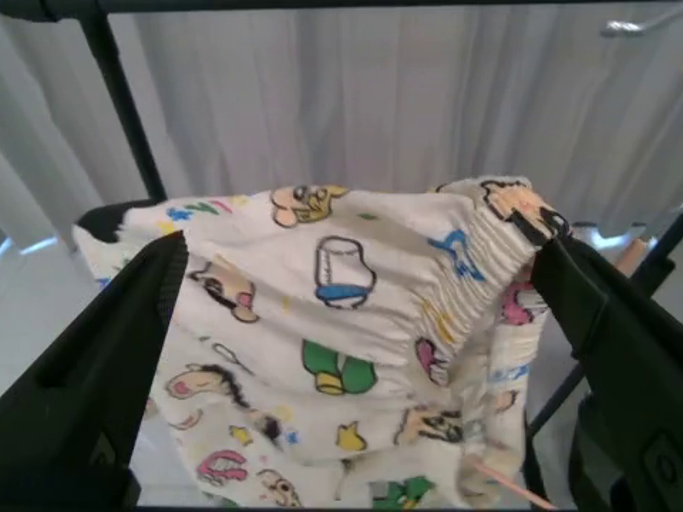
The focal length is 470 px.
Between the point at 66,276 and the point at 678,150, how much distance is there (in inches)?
83.03

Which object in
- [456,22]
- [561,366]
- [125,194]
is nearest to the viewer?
[456,22]

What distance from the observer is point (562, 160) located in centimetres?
152.4

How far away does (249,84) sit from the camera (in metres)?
1.332

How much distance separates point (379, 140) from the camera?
59.35 inches

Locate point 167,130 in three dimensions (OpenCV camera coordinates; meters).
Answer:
(-0.534, -0.384, 1.390)

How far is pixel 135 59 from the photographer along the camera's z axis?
1.203 m

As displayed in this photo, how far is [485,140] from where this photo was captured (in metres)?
1.454

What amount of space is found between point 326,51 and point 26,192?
112.0 centimetres

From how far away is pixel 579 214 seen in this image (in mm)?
1708

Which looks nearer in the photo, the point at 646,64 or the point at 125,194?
the point at 646,64

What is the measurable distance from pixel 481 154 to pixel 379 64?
451mm

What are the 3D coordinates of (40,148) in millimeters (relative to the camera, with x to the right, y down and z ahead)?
(-973, -347, 1445)

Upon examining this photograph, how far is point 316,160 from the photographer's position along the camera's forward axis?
153.1 centimetres

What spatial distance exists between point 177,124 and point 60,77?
1.103 feet

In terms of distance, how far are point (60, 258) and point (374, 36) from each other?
1379 mm

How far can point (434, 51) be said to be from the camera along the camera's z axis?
4.097ft

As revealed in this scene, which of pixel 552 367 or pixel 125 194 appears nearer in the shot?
pixel 552 367

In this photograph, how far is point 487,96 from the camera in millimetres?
1347

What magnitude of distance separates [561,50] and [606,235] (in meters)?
0.793

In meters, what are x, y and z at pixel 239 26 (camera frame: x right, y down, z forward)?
(-0.266, -0.600, 1.193)

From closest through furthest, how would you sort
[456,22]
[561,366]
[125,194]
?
[456,22], [561,366], [125,194]

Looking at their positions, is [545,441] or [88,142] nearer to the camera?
[545,441]
